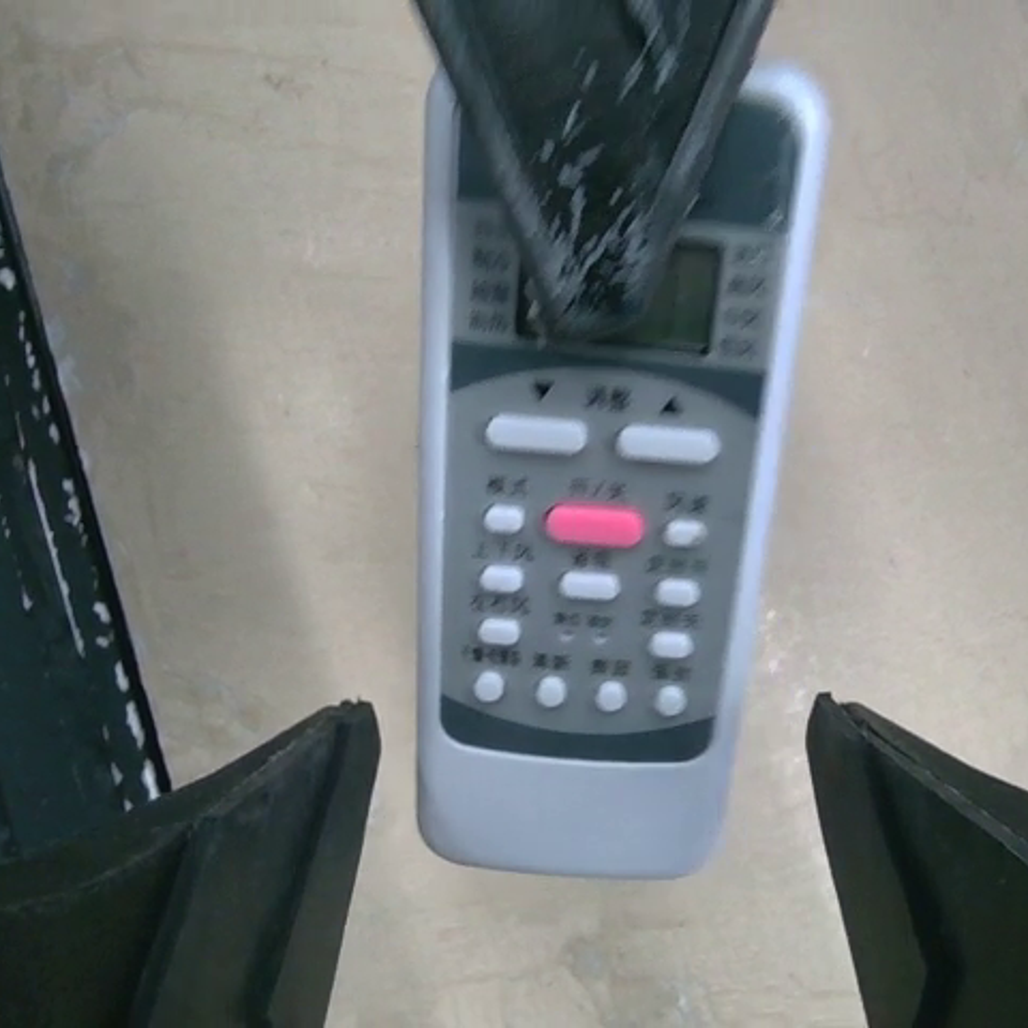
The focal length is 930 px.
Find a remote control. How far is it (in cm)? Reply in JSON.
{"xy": [598, 461], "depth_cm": 13.5}
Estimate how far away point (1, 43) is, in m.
0.30
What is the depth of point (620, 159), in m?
0.11
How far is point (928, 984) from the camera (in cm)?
8.9
